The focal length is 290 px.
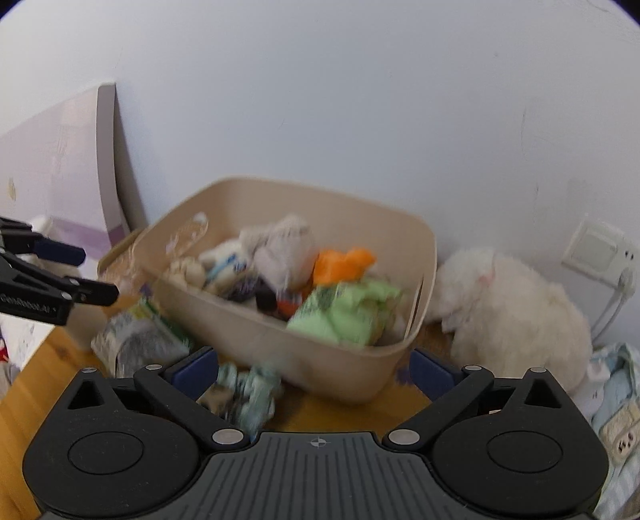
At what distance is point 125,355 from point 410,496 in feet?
0.785

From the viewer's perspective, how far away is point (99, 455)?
0.038 metres

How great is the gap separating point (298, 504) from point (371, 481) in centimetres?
1.4

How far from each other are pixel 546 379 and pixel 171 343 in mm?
257

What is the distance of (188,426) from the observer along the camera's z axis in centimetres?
5.7

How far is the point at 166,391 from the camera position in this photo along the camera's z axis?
0.228ft

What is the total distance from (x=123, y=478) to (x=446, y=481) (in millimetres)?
59

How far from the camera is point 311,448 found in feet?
0.171

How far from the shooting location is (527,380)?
6.8 cm

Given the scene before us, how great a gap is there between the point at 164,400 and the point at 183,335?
0.198 metres

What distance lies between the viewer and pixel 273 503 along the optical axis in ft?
0.121

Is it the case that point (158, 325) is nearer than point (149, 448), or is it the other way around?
point (149, 448)

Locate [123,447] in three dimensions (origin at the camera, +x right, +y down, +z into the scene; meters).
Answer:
(-0.039, 0.036, 0.043)

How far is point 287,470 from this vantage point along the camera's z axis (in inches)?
1.78

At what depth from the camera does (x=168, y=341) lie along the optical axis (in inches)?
8.97

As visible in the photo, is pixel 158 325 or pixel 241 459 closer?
pixel 241 459

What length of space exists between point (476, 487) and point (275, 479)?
0.120 feet

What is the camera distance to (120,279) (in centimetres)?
30.7

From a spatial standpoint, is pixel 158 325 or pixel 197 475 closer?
pixel 197 475

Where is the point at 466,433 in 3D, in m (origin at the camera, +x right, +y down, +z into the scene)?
(0.034, 0.035, 0.051)

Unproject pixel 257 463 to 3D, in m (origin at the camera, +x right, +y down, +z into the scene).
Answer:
(-0.011, 0.036, 0.046)
